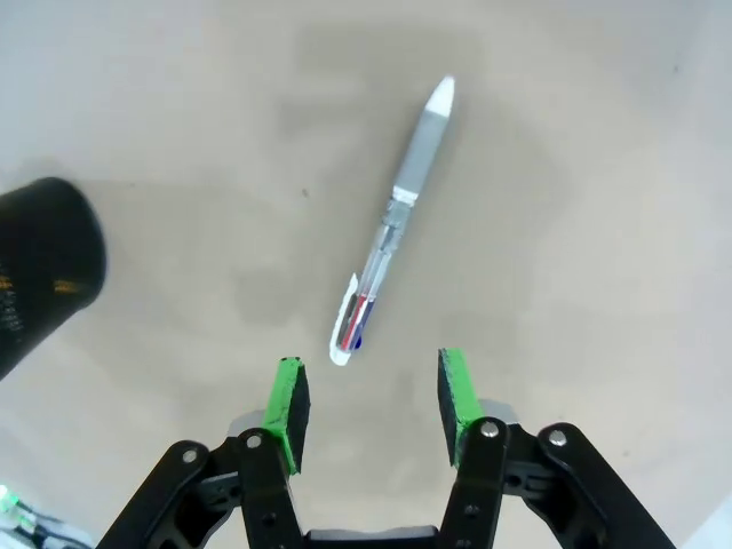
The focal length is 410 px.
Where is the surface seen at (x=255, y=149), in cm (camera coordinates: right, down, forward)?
(-4.9, -5.9, 17.2)

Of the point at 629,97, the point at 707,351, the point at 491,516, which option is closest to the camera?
the point at 491,516

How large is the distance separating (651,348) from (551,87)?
0.160 m

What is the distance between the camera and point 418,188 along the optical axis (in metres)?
0.173

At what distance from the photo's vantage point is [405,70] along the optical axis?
0.520 ft

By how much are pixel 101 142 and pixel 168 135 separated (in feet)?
0.134

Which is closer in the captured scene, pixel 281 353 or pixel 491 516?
pixel 491 516

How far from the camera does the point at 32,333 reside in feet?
0.474

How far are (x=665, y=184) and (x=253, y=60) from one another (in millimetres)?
207

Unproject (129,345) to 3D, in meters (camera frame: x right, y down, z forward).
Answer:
(-0.138, 0.036, 0.213)

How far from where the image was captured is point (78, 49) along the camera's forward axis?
0.492 feet

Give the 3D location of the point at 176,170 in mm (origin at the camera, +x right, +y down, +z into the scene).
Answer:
(-89, -53, 176)

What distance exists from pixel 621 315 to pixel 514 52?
0.147 m

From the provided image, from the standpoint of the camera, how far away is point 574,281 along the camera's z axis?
19.1 centimetres

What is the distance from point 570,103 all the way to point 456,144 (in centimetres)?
5.8

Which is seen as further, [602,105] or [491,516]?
[602,105]

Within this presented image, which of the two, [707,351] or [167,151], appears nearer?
[167,151]

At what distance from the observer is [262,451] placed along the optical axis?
0.094 m

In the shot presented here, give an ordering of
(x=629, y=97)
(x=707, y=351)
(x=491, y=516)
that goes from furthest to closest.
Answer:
(x=707, y=351) → (x=629, y=97) → (x=491, y=516)

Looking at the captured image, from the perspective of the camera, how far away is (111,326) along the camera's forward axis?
0.208 meters

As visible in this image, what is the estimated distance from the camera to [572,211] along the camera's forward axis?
0.584ft

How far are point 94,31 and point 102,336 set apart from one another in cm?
17.2

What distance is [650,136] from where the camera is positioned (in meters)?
0.161
